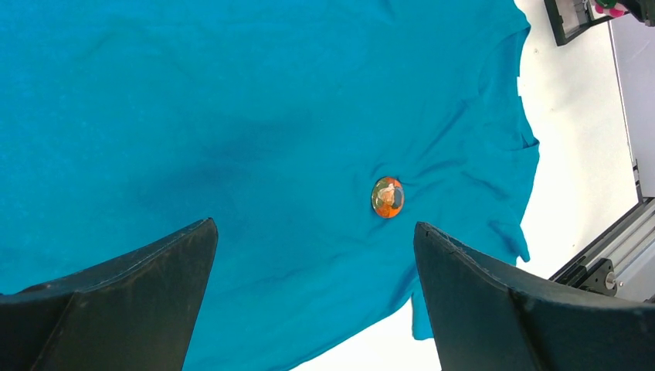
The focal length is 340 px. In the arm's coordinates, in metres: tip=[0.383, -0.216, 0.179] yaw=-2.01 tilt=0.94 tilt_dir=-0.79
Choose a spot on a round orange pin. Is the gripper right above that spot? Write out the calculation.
Round orange pin: pixel (388, 197)
Where the gripper would land: (242, 203)
Offset right in the image ≈ 0.152 m
Offset up in the image ≈ 0.004 m
Image right, in the arm's axes = (cos(yaw), sin(yaw)) = (cos(-2.01), sin(-2.01)) = (-0.425, -0.905)
Image up, in the arm's axes = (-sin(yaw), cos(yaw)) = (0.905, -0.425)
Move = offset right × image right + offset up × image up = 0.152 × (-0.425, -0.905) + 0.004 × (0.905, -0.425) = (-0.061, -0.139) m
Target = tip + move = (0.383, -0.216) + (-0.061, -0.139) = (0.322, -0.355) m
Distance to move = √((-0.061)² + (-0.139)²) = 0.152 m
Lined up (within 0.02 m)? 0.152 ≥ 0.02, so no
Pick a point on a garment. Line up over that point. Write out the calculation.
Garment: pixel (232, 111)
Where the gripper would land: (242, 203)
Offset right in the image ≈ -0.010 m
Offset up in the image ≈ 0.080 m
Image right, in the arm's axes = (cos(yaw), sin(yaw)) = (cos(-2.01), sin(-2.01)) = (-0.425, -0.905)
Image up, in the arm's axes = (-sin(yaw), cos(yaw)) = (0.905, -0.425)
Move = offset right × image right + offset up × image up = -0.010 × (-0.425, -0.905) + 0.080 × (0.905, -0.425) = (0.077, -0.025) m
Target = tip + move = (0.383, -0.216) + (0.077, -0.025) = (0.460, -0.241) m
Distance to move = √(0.077² + (-0.025)²) = 0.081 m
Lined up to begin with (within 0.02 m)? 0.081 ≥ 0.02, so no
